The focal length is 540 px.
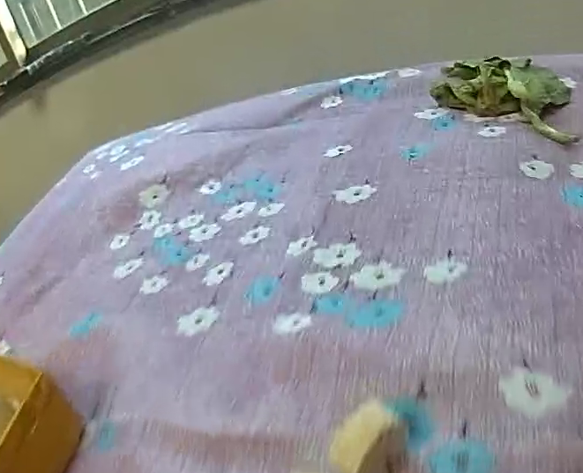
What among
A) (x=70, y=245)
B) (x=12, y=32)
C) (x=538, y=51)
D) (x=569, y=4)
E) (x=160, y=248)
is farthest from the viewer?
(x=12, y=32)

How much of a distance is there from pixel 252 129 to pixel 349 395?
0.34m

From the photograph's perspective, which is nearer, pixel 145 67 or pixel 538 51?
pixel 538 51

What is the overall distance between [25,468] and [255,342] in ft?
0.42

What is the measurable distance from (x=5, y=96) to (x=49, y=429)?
1.50 m

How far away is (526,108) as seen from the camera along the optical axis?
0.36m

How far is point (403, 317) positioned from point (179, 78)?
3.882 ft

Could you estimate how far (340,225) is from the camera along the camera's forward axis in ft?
1.06

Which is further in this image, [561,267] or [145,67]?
[145,67]

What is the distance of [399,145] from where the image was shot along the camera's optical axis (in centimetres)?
39.0

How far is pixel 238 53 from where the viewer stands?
1.22 meters

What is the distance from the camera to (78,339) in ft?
1.07

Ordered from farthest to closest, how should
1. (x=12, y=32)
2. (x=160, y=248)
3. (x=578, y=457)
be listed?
(x=12, y=32), (x=160, y=248), (x=578, y=457)

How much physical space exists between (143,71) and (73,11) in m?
0.47

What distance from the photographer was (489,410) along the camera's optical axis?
7.07 inches

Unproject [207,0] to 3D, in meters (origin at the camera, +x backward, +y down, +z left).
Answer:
(-1.166, -0.552, 0.213)

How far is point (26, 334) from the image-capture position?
36.2 cm

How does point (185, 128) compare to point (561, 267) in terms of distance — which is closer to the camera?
point (561, 267)

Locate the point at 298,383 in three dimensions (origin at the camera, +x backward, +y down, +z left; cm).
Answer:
(-22.4, 6.2, -0.2)

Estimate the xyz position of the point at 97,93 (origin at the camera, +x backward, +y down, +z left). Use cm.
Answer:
(-136.1, -40.1, 52.4)

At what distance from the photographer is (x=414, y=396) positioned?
0.20 metres

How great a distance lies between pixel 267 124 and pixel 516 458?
40.4cm

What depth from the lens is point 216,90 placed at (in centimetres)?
128.3
